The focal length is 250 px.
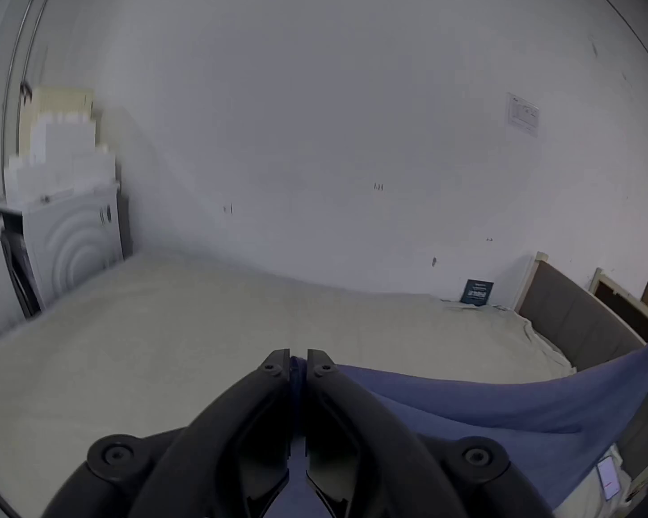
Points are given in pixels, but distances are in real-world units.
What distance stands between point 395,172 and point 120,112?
1438mm

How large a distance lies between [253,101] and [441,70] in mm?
819

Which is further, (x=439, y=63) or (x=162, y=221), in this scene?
(x=162, y=221)

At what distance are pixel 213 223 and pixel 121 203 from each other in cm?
62.5

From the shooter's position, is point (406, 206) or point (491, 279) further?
point (491, 279)

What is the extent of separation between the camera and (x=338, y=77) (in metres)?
0.845

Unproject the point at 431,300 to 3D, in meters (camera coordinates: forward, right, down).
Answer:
(1.138, 0.515, 0.202)

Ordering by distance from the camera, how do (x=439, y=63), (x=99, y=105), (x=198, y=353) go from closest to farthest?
(x=198, y=353)
(x=439, y=63)
(x=99, y=105)

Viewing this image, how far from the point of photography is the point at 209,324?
732 mm

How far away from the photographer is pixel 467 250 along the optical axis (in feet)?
3.626

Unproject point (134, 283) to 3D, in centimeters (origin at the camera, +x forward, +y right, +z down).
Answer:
(80.8, -74.0, 10.9)

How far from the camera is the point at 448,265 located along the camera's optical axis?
113.6 centimetres

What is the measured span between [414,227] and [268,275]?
68.9 cm

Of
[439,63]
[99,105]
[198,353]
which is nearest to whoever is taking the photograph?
[198,353]

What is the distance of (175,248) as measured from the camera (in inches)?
46.12

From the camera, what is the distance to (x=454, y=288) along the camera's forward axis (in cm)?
117.9

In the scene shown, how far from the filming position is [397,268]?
1150mm

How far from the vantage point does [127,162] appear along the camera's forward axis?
100.0 centimetres

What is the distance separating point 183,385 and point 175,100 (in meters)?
1.167

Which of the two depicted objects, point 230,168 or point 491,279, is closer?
point 230,168

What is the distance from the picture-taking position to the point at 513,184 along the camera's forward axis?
970mm

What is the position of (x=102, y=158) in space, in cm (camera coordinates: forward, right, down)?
(82.9, -105.4, -47.2)

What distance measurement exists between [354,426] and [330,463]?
2.9 centimetres
